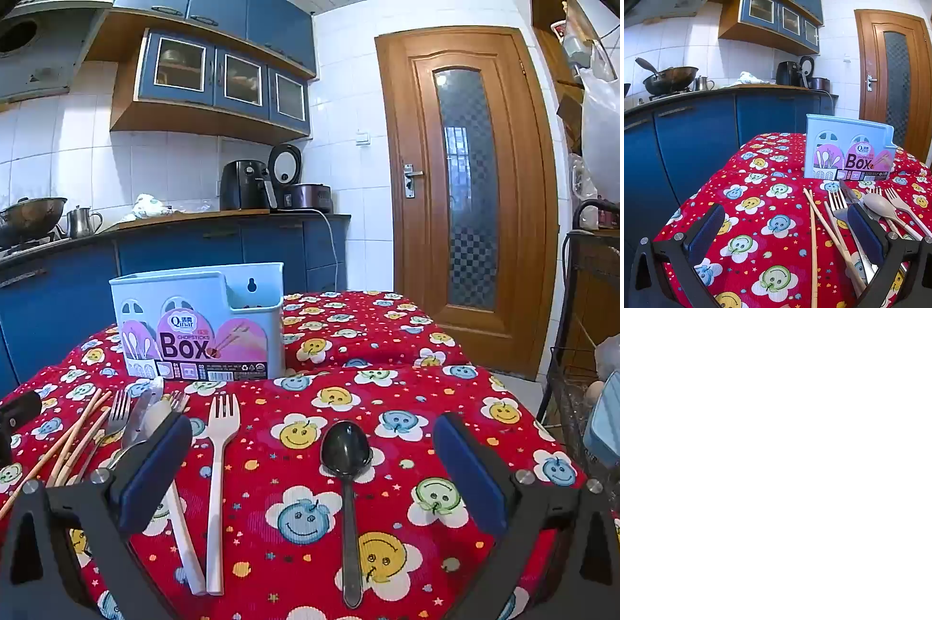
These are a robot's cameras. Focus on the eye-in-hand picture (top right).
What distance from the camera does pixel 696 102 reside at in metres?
0.50

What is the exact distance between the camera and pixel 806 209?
18.6cm

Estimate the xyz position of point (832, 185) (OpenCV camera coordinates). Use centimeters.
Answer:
(9.2, 5.3, 23.1)

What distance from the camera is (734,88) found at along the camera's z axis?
23.52 inches

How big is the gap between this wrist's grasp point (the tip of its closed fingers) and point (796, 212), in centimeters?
6.6

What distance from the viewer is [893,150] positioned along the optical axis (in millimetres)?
220

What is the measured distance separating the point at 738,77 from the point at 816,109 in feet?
2.41

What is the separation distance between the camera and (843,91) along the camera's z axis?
1.40m

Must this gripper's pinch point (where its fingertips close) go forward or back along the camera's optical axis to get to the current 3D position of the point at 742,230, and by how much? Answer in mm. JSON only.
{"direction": "forward", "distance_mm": 27}

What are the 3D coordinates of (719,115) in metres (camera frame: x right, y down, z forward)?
(-0.260, -0.170, 0.599)

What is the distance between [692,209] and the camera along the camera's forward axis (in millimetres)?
176

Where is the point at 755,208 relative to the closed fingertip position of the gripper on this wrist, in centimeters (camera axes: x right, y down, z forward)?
(-4.0, 3.3, 6.3)

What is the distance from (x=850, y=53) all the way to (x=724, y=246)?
5.888 ft

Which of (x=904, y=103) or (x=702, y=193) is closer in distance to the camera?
(x=702, y=193)

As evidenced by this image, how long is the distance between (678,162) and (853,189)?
1.977 feet

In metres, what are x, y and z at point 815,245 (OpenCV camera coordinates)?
(0.039, 0.097, 0.129)

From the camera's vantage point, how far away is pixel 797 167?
1.051 ft

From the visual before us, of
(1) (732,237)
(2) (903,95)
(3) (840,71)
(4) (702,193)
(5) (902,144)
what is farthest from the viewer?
(3) (840,71)

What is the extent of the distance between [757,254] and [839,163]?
0.19 meters

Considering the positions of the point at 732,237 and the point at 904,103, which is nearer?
the point at 732,237

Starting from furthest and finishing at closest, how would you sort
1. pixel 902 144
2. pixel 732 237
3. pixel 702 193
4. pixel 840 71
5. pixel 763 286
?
pixel 840 71, pixel 902 144, pixel 702 193, pixel 732 237, pixel 763 286

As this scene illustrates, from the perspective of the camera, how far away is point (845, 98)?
4.601 feet

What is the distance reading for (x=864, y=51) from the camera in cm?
104.4

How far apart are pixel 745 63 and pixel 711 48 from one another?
0.36 meters

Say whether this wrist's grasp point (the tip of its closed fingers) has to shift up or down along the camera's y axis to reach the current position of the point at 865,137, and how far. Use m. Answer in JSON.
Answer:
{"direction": "up", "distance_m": 0.073}

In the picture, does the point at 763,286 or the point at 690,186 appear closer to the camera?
the point at 763,286

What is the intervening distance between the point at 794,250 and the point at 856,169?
0.18 metres
